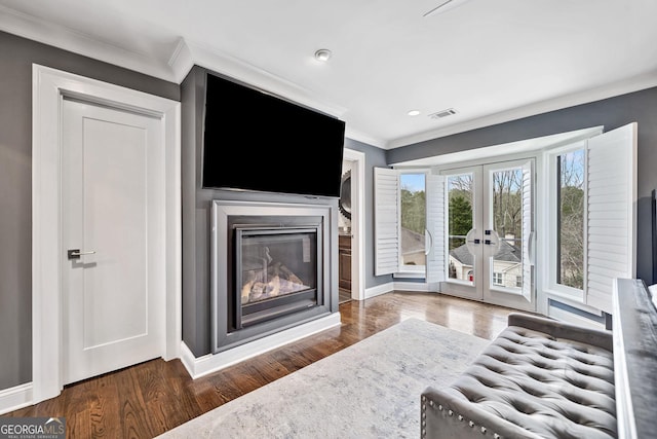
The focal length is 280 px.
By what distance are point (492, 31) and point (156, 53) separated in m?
2.49

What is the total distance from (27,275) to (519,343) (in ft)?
10.4

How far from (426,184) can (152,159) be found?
12.5 ft

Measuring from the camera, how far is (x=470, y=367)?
142 cm

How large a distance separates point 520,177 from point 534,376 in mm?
3295

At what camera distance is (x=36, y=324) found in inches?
70.9

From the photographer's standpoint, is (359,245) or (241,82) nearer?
(241,82)

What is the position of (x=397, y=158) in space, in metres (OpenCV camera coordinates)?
(1.14, -1.00, 4.55)

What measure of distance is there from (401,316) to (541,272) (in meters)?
1.94

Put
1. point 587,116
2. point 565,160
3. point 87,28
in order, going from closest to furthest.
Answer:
point 87,28
point 587,116
point 565,160

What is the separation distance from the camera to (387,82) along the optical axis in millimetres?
2646

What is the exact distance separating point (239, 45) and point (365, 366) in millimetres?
2724

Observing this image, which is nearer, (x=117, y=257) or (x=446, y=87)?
(x=117, y=257)

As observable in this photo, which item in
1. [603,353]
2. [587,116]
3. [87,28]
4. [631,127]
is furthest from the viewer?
[587,116]

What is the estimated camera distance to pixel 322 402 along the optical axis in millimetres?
1833

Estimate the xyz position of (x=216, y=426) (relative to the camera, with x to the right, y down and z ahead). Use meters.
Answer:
(-0.66, 1.21, 1.62)

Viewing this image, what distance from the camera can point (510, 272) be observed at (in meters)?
3.96

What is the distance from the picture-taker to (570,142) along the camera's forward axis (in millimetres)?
3207

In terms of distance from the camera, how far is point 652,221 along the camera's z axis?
2381 mm

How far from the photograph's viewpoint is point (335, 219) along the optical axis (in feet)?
10.5

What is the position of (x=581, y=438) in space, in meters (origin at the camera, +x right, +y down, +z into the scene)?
(0.82, 0.71, 0.89)

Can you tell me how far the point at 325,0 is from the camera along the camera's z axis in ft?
5.37

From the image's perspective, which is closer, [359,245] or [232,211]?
[232,211]
